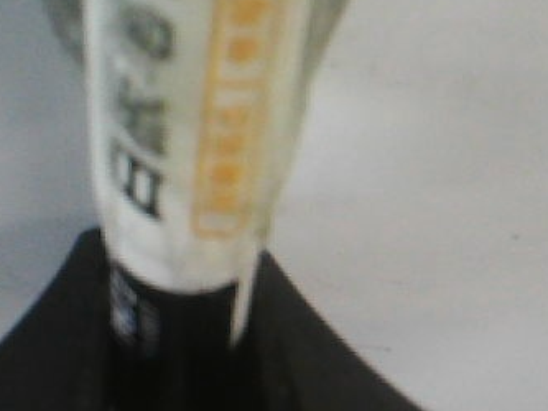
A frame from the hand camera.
Which is closer: pixel (x=311, y=263), the marker at (x=199, y=33)?
Options: the marker at (x=199, y=33) | pixel (x=311, y=263)
Answer:
the marker at (x=199, y=33)
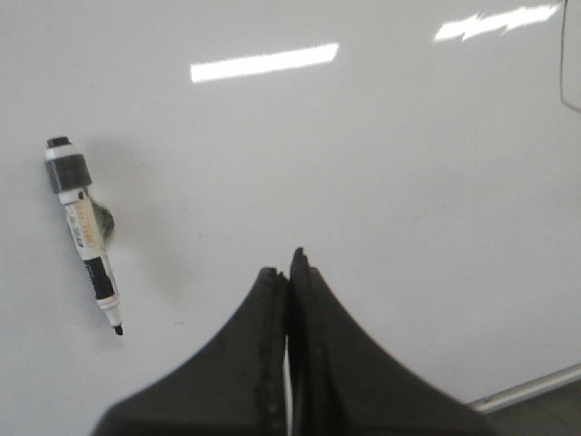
Which is closer: pixel (x=242, y=203), the marker at (x=85, y=232)?
Options: pixel (x=242, y=203) | the marker at (x=85, y=232)
Answer:
the marker at (x=85, y=232)
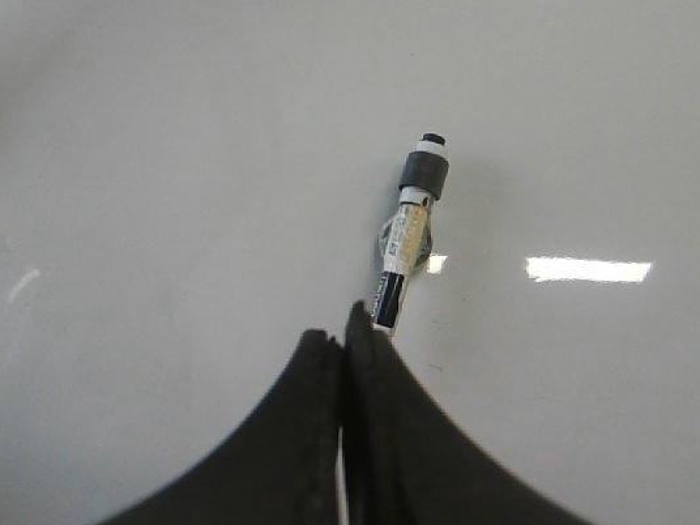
Which is closer: pixel (x=507, y=227), pixel (x=483, y=489)?
Options: pixel (x=483, y=489) | pixel (x=507, y=227)
Answer:
pixel (x=483, y=489)
